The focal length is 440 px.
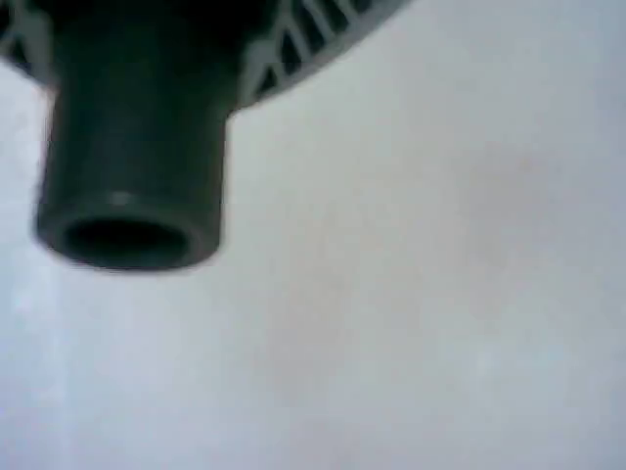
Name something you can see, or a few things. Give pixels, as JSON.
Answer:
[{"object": "black sleeve", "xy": [132, 147]}]

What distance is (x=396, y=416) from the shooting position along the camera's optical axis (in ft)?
0.692

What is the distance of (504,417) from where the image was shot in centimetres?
20.4

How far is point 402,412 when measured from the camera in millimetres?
210

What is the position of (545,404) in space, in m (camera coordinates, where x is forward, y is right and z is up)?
(0.202, 0.101, -0.077)

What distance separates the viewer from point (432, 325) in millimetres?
211

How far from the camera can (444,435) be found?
0.207m

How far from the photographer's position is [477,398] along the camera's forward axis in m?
0.206

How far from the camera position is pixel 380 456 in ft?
0.692

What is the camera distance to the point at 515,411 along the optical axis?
20.3 centimetres
